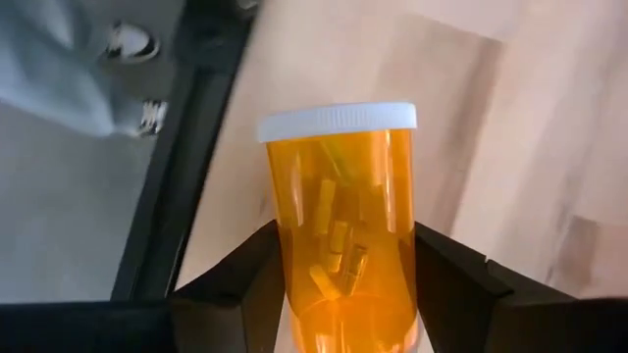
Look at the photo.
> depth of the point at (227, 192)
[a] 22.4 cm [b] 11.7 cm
b
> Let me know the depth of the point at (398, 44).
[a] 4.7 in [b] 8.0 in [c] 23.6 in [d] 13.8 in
a
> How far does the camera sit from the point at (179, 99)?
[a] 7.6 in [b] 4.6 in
b
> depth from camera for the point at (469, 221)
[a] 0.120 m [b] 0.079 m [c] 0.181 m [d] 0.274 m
a
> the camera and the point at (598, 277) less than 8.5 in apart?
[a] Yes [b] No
a
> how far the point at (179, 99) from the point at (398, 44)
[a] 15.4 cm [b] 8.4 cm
b
